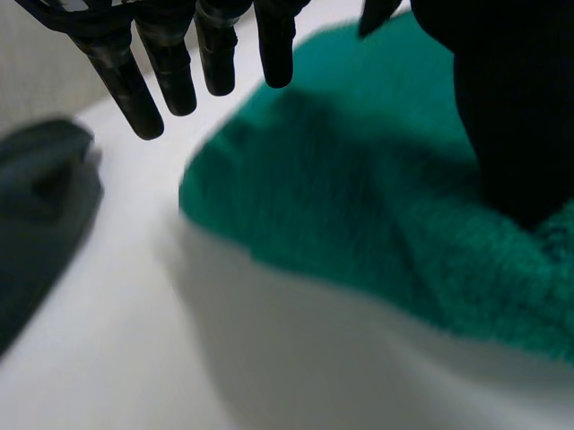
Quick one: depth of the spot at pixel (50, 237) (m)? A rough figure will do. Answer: 0.21m
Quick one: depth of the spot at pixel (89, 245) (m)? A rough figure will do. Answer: 0.23m
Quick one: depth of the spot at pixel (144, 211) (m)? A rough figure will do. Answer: 0.24m
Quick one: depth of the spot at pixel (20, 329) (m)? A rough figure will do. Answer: 0.19m
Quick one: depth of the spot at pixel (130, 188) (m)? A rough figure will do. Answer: 0.27m
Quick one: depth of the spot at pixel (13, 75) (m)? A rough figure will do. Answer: 0.52m
